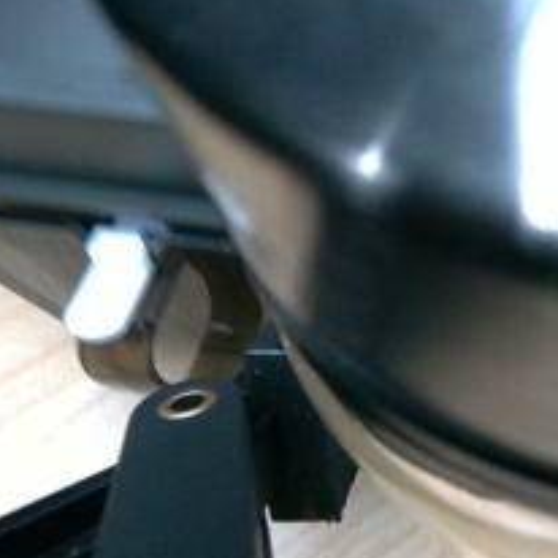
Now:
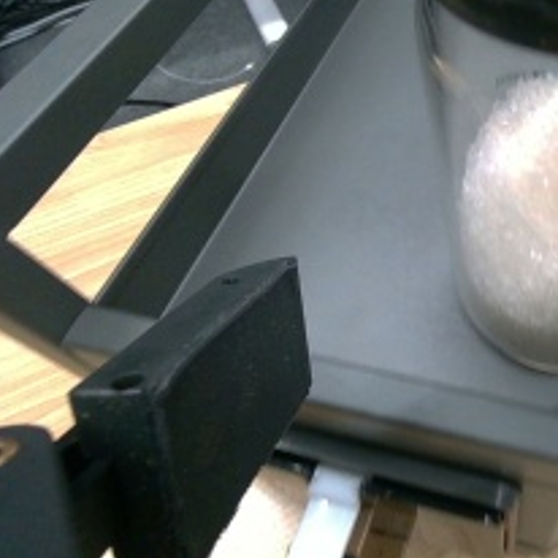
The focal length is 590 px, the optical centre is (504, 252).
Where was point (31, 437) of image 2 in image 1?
on the gripper
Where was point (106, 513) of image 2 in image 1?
on the gripper
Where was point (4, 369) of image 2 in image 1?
out of view
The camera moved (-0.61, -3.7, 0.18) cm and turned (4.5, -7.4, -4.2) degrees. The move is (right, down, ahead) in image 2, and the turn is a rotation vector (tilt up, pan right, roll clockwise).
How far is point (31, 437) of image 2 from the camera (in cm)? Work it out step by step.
Match in image 1: it moves with the camera, so can't triangulate
Estimated depth ≈ 5.6 cm
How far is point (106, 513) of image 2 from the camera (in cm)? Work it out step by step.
Match in image 1: it moves with the camera, so can't triangulate
Estimated depth ≈ 5.9 cm
